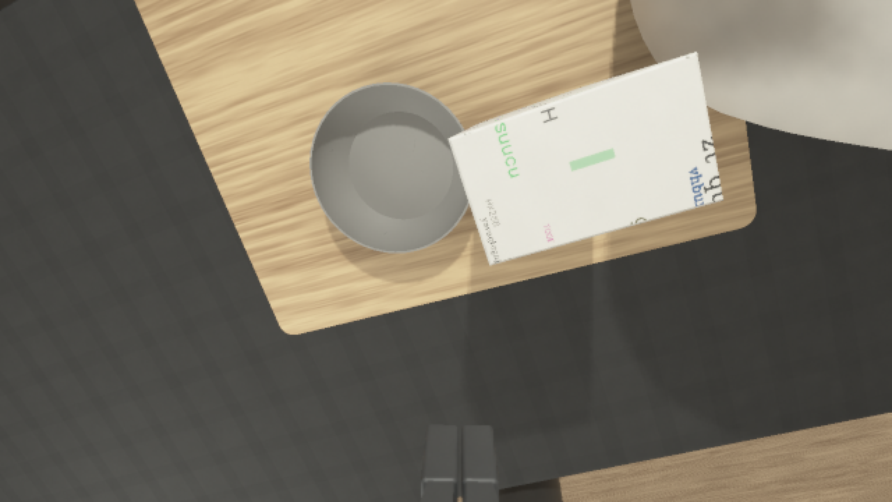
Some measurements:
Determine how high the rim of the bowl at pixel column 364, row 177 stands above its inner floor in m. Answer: Approx. 0.031 m.
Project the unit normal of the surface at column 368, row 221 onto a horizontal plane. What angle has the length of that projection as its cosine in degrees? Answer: Approx. 40 deg.
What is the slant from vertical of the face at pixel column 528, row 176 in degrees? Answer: Approx. 90 deg.
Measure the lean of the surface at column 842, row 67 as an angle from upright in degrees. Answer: Approx. 1 deg.
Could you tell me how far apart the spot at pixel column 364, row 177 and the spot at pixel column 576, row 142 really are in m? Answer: Approx. 0.233 m.
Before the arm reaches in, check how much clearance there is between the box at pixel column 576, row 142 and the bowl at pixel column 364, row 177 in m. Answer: Approx. 0.008 m.
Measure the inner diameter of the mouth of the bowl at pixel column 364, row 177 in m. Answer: Approx. 0.115 m.
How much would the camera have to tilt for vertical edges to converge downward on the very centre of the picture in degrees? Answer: Approx. 19 deg.
